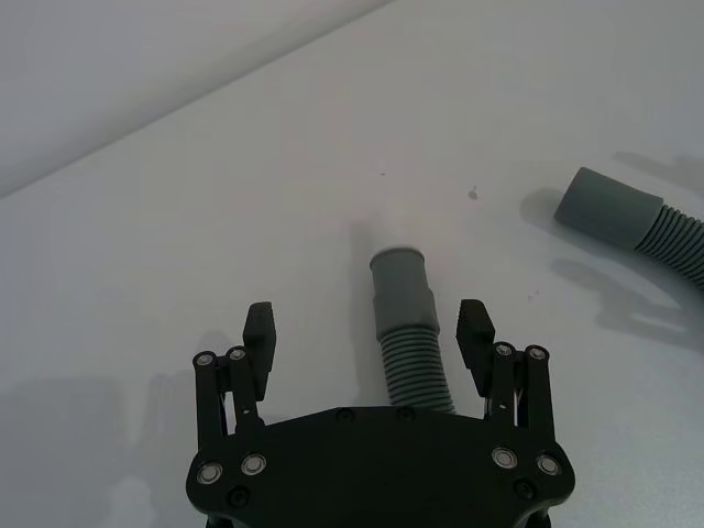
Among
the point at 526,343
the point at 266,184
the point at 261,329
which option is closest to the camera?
the point at 261,329

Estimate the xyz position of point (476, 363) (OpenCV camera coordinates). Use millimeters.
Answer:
(43, 33, 148)

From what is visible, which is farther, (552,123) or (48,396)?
(552,123)

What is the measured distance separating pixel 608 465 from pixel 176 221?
23.0 centimetres

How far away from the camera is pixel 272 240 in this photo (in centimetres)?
22.3

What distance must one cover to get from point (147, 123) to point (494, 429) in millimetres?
279

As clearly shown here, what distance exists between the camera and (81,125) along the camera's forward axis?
259mm

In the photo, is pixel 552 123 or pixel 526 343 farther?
pixel 552 123

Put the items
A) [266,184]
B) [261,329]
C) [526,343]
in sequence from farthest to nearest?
[266,184], [526,343], [261,329]

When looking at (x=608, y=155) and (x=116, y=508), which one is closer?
(x=116, y=508)

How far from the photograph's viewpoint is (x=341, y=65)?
0.966ft

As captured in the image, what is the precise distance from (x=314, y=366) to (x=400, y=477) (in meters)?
0.105

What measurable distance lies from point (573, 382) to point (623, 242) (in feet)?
0.249

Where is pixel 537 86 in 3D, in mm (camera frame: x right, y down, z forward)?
(127, -122, 293)

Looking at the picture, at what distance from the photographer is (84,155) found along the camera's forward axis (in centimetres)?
26.9

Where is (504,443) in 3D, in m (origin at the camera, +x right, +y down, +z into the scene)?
(0.035, 0.041, 0.098)

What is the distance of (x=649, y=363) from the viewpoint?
0.654ft

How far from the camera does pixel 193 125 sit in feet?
0.872

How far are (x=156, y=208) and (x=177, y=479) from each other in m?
0.136

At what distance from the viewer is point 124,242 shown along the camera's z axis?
0.220 m

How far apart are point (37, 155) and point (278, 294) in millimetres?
176

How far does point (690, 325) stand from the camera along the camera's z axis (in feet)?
0.691

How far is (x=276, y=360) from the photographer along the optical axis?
7.59 inches
